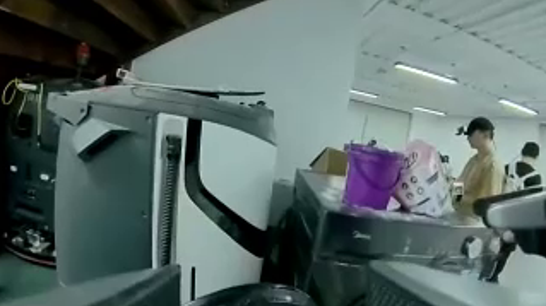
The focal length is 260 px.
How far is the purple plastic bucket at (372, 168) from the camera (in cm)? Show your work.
True span: about 13.6 cm
Edge pixels: (348, 174), (396, 181)
Apparent span = sqrt((396 - 348)^2 + (181 - 174)^2) = 49 px
Depth = focal length * true span / apparent span = 260 * 13.6 / 49 = 72.2 cm
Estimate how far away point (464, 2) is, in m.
2.05
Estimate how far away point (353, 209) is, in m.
0.66
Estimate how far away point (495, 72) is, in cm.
328.3
